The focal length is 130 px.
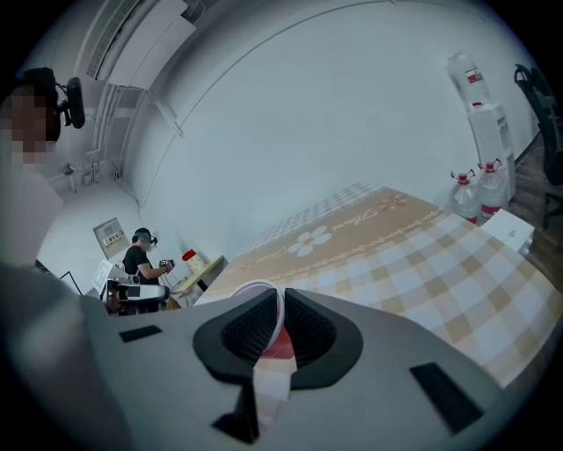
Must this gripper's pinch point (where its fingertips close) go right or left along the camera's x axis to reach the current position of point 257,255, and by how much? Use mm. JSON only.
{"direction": "left", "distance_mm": 113}

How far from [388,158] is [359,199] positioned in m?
0.542

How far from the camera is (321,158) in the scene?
843 millimetres

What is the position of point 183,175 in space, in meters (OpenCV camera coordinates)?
(-1.066, -0.532, 1.227)

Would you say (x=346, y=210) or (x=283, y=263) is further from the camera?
(x=346, y=210)

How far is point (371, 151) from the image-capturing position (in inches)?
28.68

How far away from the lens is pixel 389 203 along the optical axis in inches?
14.40

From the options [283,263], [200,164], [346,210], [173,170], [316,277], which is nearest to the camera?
[316,277]

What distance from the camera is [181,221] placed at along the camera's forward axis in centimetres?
149.9

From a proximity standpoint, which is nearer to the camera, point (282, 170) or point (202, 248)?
point (282, 170)

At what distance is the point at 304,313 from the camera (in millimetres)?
77

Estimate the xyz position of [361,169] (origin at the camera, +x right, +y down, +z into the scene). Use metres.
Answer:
(0.565, -0.375, 0.793)

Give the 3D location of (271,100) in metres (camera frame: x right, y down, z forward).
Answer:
(-0.063, -0.899, 0.762)

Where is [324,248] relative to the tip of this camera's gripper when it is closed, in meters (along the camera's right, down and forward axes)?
(0.142, 0.024, 0.285)

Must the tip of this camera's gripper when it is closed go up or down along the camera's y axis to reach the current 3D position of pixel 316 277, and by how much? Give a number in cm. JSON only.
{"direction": "down", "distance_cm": 7.7}

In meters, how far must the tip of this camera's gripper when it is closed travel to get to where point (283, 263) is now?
0.359

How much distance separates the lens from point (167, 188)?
53.83 inches

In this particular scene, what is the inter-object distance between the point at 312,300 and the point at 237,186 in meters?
1.153

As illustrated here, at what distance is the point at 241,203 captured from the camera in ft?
3.771

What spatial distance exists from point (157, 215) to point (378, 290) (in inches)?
100.81

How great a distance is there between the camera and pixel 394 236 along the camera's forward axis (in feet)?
0.819

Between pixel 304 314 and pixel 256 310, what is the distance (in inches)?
1.25

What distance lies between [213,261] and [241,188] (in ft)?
3.322

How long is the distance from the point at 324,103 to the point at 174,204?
1.892 meters

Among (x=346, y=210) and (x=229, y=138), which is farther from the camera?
(x=229, y=138)

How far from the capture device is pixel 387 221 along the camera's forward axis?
0.306 m

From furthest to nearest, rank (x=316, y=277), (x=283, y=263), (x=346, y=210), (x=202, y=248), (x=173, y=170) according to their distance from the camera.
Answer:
(x=202, y=248) → (x=173, y=170) → (x=346, y=210) → (x=283, y=263) → (x=316, y=277)
